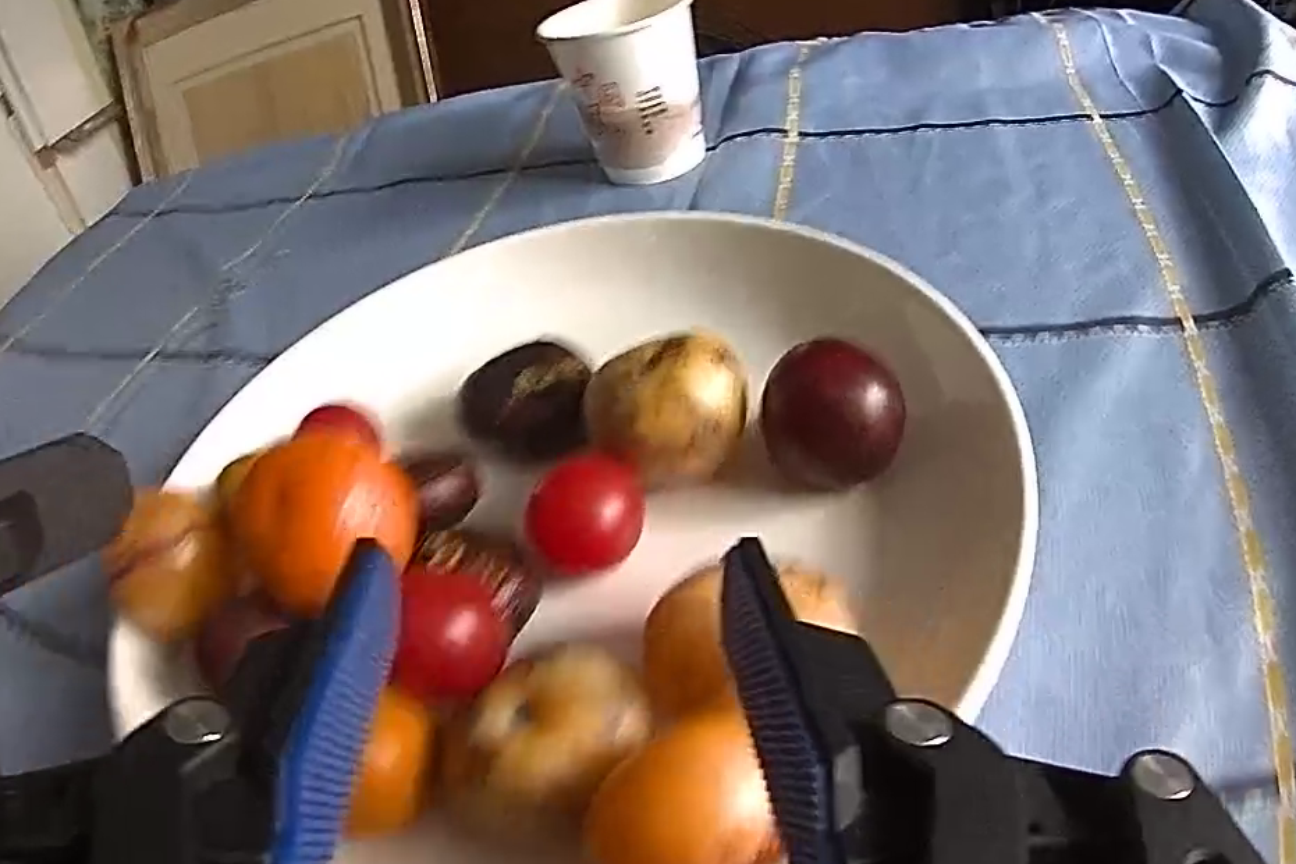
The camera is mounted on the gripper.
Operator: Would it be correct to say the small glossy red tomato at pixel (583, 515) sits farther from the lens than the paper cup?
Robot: no
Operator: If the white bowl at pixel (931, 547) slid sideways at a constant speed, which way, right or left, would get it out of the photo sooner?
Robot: right
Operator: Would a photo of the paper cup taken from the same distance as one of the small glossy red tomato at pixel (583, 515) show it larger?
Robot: yes
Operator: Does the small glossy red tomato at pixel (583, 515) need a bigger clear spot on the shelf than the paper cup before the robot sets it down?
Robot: no
